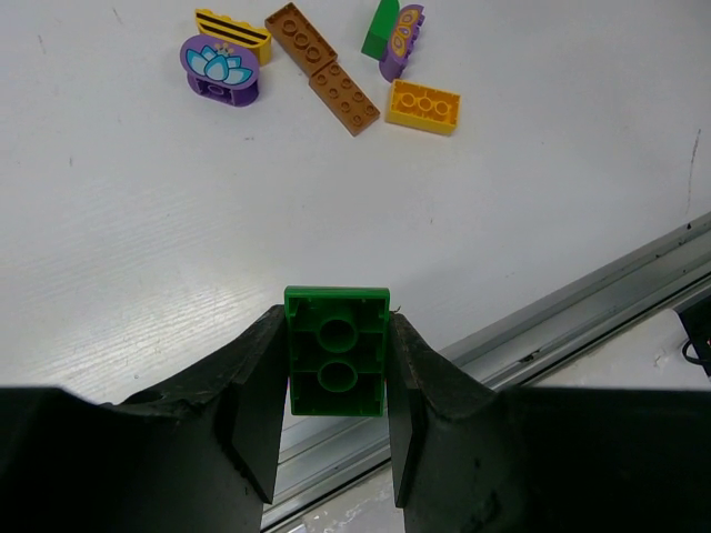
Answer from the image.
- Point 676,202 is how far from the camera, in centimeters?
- 45.3 centimeters
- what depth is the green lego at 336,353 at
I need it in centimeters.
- 14.4 centimeters
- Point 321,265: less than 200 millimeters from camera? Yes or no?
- no
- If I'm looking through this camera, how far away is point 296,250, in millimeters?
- 373 millimeters
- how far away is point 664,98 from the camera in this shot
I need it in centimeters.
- 46.6 centimeters
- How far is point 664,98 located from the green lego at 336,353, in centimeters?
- 51.4 centimeters
